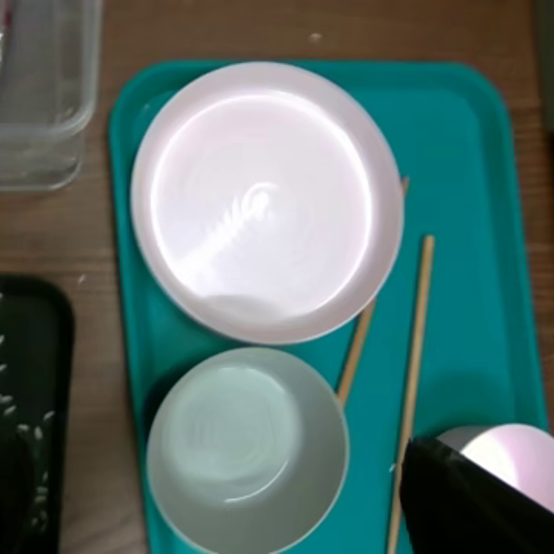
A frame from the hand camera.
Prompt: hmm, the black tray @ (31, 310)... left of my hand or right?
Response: left

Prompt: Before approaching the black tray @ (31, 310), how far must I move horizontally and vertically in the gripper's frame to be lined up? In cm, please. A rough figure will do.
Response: left 12, down 8

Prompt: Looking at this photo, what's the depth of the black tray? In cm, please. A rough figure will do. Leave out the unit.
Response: 31

